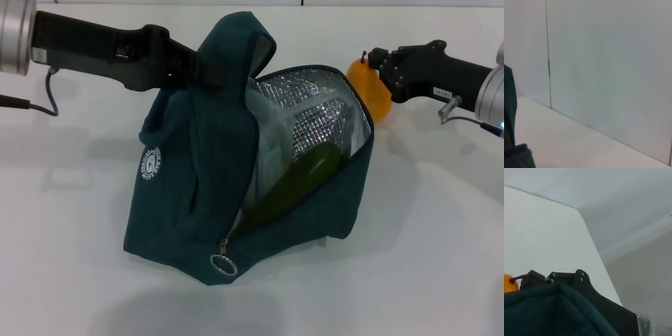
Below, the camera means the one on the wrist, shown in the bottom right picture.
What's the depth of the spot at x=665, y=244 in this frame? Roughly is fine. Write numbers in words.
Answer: one hundred fifty-eight centimetres
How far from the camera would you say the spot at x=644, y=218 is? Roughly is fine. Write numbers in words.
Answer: one hundred twenty-four centimetres
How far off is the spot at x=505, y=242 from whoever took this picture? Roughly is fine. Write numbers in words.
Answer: fifty-seven centimetres
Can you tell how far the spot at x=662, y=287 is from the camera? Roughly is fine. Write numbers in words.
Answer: one hundred sixty-one centimetres
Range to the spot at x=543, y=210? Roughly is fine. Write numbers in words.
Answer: seventy-four centimetres
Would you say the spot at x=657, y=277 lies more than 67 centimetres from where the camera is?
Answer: yep
